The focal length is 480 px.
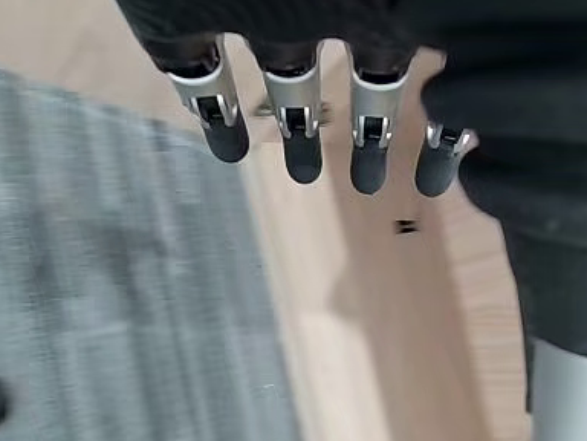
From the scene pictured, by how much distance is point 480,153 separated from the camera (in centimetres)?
6.5

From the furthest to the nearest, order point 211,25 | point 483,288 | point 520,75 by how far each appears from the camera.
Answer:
point 483,288 → point 211,25 → point 520,75

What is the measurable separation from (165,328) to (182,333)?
0.074ft

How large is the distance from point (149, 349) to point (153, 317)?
0.042m

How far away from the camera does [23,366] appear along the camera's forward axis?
0.541 meters

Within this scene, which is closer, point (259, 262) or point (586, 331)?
point (586, 331)

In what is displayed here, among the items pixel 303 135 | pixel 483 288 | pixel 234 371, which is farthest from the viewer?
pixel 483 288

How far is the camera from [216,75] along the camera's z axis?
0.451 ft

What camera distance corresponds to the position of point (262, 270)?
723 mm

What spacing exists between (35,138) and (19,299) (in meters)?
0.195

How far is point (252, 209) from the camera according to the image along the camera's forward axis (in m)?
0.730

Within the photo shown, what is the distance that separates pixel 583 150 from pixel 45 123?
679 millimetres

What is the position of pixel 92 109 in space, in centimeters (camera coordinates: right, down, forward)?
(-25.0, -13.4, 66.4)

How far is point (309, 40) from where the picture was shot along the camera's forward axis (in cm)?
8.4

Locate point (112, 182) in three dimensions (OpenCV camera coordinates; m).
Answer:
(-0.230, -0.044, 0.655)

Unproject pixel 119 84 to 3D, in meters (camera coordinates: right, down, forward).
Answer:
(-0.197, -0.151, 0.610)

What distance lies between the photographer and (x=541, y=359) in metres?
0.066

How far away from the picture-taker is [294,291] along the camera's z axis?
67.3 cm

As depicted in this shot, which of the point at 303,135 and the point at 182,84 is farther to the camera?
the point at 303,135

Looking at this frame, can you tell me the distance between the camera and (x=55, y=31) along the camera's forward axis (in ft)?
1.743

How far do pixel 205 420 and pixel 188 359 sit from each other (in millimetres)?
85

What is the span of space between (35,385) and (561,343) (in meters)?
0.600
